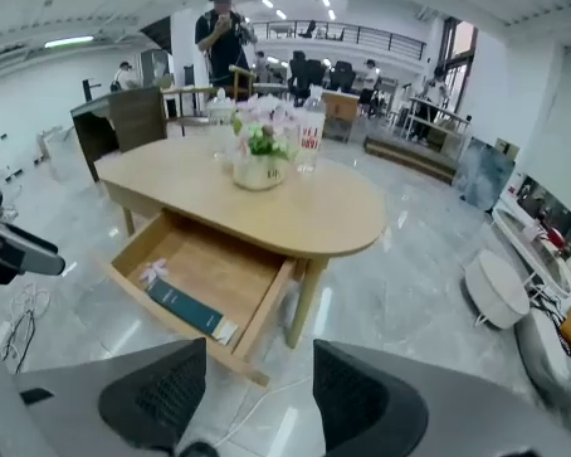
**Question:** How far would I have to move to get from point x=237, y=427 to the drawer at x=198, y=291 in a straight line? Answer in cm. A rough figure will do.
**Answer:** 43 centimetres

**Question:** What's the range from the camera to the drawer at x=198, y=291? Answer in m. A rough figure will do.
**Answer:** 0.34 metres

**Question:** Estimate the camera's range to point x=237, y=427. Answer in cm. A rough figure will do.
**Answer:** 35 centimetres

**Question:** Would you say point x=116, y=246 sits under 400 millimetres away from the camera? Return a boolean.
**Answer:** false

